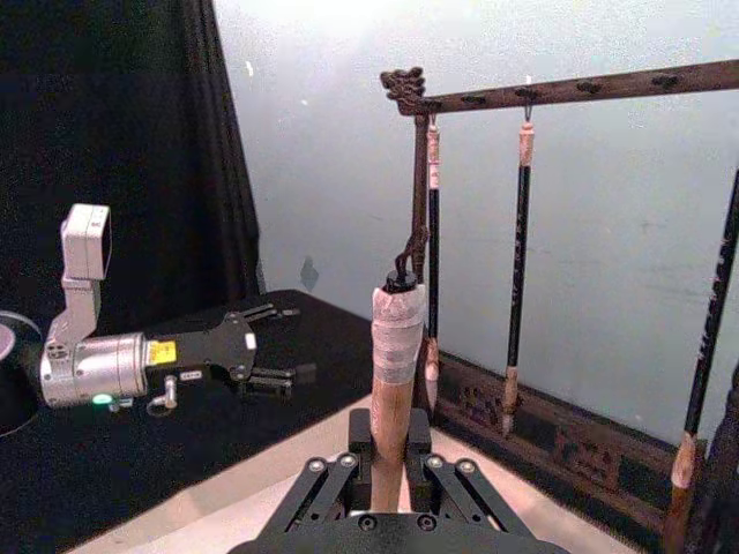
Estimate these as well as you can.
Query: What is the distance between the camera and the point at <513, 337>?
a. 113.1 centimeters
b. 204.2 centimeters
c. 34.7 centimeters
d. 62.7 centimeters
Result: c.
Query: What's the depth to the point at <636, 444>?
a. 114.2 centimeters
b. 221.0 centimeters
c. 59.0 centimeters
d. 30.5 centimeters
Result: d.
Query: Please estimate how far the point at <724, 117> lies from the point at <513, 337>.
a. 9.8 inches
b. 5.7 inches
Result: a.
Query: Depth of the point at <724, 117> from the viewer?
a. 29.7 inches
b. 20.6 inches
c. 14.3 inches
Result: c.
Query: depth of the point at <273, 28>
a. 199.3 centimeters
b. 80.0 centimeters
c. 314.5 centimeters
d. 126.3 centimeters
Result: b.
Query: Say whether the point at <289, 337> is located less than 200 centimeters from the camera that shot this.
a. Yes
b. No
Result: a.
